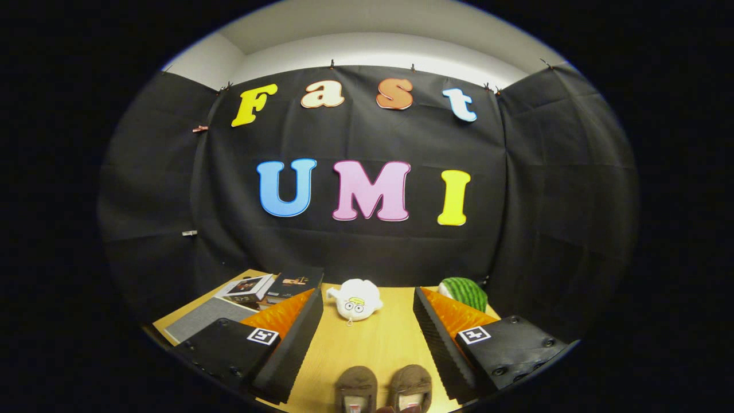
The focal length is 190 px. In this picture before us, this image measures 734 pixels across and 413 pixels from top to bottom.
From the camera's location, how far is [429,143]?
882 millimetres

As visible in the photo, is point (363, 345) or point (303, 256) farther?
point (303, 256)

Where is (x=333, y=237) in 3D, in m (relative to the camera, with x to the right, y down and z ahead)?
(-0.192, 0.135, 0.911)

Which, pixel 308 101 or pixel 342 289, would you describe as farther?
pixel 308 101

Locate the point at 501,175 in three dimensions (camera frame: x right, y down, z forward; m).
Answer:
(0.774, -0.262, 0.916)

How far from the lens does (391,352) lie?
370mm

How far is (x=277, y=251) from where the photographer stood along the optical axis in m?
0.901

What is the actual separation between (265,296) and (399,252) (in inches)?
26.12

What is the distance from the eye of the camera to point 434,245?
93.7 cm

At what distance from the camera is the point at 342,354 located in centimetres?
36.0

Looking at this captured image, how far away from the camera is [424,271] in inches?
37.15

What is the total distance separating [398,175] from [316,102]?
65.3cm

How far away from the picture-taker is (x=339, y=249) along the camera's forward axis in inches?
36.03

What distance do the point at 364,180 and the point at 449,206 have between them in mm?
460

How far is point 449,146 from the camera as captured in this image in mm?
887

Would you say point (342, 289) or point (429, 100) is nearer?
point (342, 289)

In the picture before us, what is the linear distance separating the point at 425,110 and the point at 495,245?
0.993m
